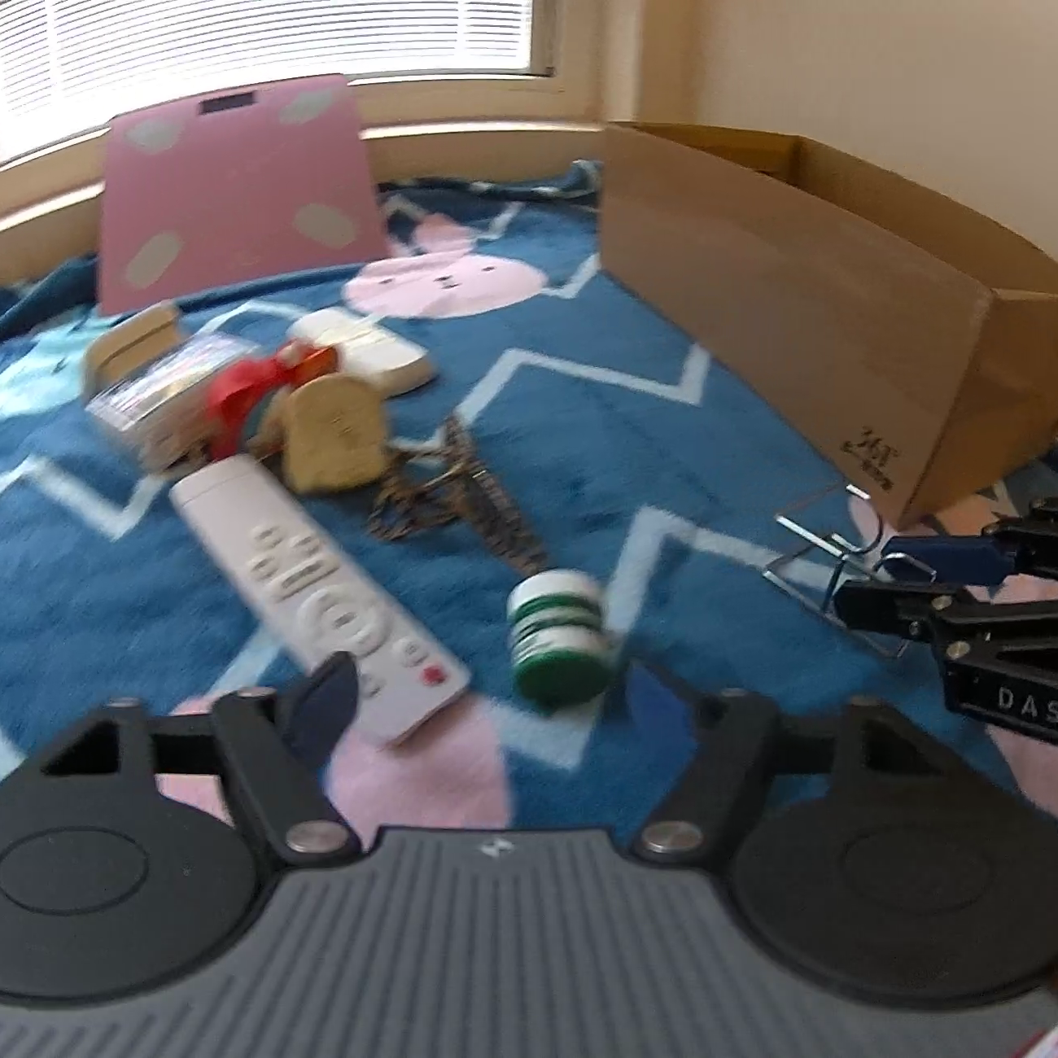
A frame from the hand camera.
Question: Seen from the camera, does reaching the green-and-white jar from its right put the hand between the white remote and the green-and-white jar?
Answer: no

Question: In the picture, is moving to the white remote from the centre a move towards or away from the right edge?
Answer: away from

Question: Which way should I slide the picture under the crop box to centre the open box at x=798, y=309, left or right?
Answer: left

